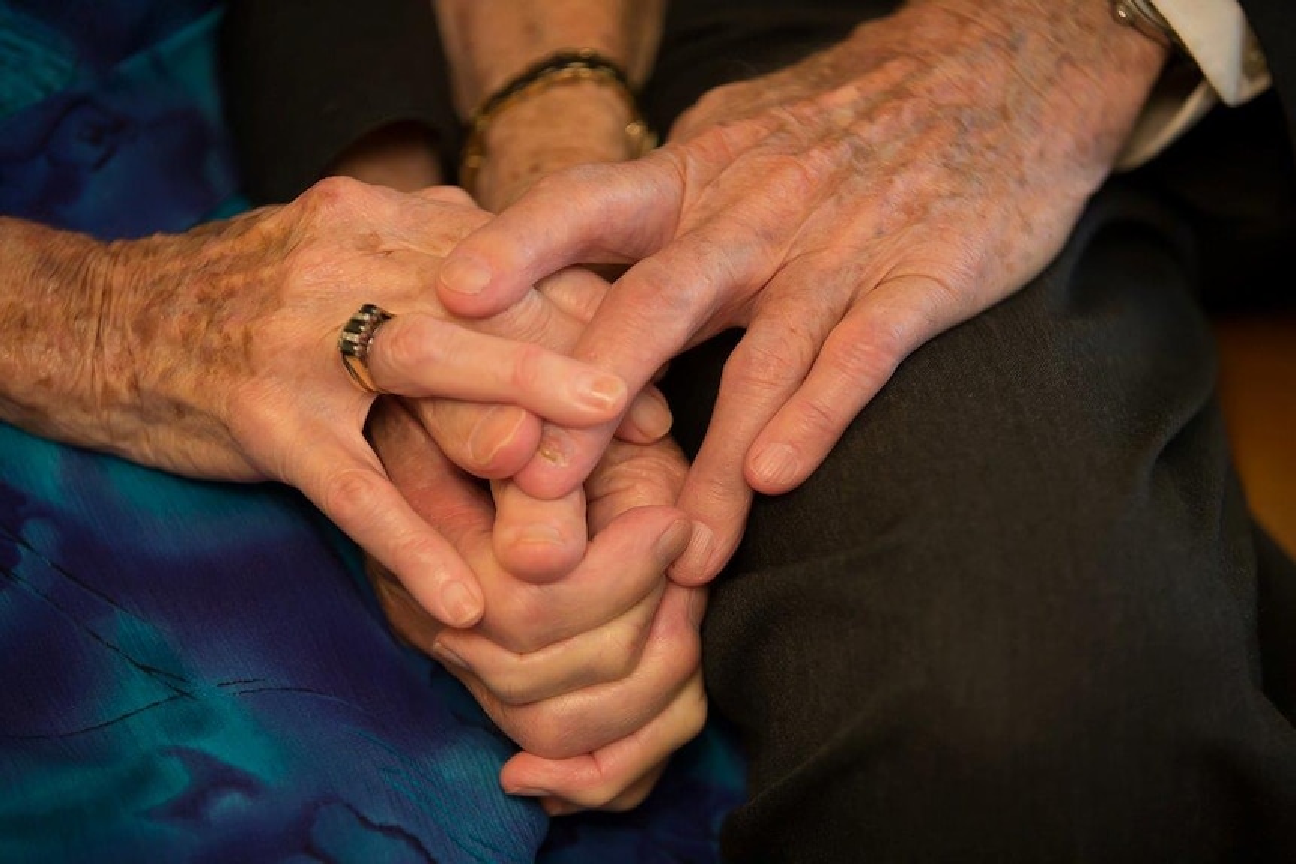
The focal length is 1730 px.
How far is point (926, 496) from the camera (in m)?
0.438
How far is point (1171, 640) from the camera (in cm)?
41.8
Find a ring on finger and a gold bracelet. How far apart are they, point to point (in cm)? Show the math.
Ring on finger: at (361, 343), depth ≈ 45.1 cm
Gold bracelet: at (542, 83), depth ≈ 58.0 cm
Difference in the image plane ≈ 10.2 cm
Depth difference = 58.0 − 45.1 = 12.9 cm
Total distance = √(difference in the image plane² + depth difference²) = √(10.2² + 12.9²) = 16.4 cm
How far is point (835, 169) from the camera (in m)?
0.495
